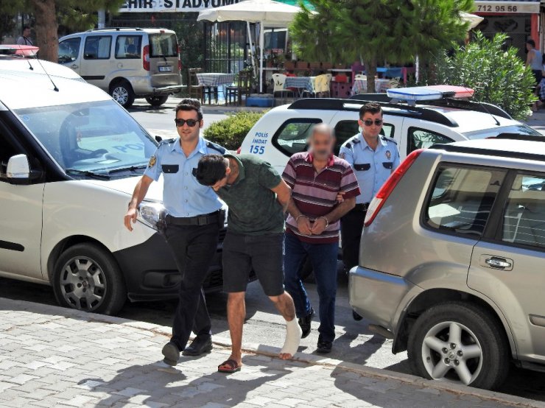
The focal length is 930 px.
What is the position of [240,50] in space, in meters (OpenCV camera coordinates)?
(-1.05, -5.03, 30.36)

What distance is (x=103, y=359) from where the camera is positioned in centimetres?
603

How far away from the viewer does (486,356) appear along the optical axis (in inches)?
216

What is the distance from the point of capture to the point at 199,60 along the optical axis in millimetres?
30547

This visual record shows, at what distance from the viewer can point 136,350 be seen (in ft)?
20.6

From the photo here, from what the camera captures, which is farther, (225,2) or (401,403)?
(225,2)

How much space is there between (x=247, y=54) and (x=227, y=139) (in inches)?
613

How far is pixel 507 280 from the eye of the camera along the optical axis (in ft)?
17.6

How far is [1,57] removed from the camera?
8922mm

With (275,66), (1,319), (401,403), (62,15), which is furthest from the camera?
(275,66)

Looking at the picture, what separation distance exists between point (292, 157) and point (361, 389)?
1.84 m

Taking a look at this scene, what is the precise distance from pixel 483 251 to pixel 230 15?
19.5 metres

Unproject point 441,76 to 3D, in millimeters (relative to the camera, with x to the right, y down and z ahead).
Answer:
(2865, -2153, 15695)

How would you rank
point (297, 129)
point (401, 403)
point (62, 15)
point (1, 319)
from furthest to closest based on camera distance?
point (62, 15)
point (297, 129)
point (1, 319)
point (401, 403)

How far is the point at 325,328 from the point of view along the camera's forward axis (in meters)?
6.62

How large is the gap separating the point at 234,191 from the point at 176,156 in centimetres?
63

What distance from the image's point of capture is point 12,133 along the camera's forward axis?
772 cm

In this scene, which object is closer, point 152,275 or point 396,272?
point 396,272

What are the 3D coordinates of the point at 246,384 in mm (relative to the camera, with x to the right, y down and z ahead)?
(-159, 1097, 5617)

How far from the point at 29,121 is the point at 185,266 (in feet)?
8.31

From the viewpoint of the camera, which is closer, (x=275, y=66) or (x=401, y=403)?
(x=401, y=403)

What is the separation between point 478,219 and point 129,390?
7.63ft

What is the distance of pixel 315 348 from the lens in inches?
268
